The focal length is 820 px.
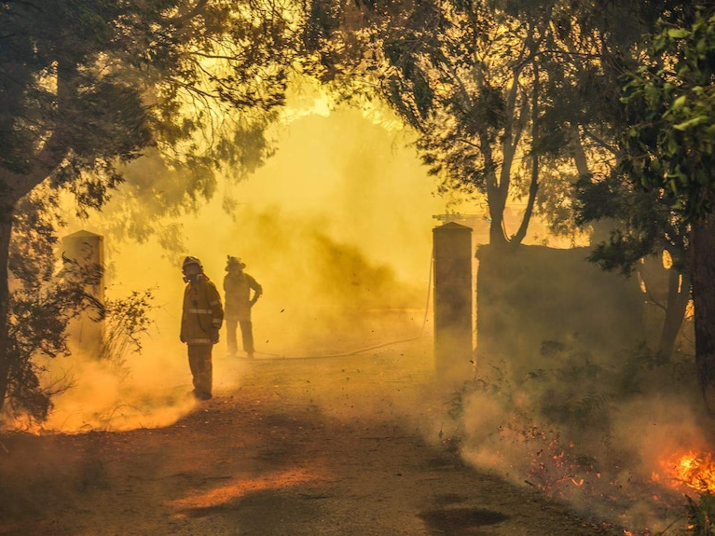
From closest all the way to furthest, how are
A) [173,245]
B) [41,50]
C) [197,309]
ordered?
[41,50] → [197,309] → [173,245]

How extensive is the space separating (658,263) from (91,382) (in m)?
11.4

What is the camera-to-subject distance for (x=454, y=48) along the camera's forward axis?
32.9 feet

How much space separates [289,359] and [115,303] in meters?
5.01

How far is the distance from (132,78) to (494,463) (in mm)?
9144

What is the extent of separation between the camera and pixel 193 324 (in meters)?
13.0

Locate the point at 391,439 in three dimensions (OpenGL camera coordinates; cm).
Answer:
(43, -214, -1026)

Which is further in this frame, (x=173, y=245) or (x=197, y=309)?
(x=173, y=245)

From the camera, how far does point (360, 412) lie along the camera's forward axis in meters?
12.0

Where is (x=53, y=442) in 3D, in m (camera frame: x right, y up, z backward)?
(-3.69, -2.11, -10.01)

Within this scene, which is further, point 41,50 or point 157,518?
point 41,50

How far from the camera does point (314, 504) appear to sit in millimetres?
7311

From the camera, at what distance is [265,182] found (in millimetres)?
47340

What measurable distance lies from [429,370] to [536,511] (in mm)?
9174

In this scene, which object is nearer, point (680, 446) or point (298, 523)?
point (298, 523)

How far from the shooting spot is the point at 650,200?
11074 millimetres

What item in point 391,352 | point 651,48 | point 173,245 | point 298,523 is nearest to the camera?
point 651,48

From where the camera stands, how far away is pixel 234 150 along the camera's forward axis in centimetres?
2064

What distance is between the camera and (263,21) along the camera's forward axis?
10.9 meters

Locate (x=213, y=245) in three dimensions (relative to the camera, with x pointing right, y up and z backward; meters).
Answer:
(-6.63, 1.03, -38.10)

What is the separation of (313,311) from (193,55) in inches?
804

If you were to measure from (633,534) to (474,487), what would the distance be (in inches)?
75.4

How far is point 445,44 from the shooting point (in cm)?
1054
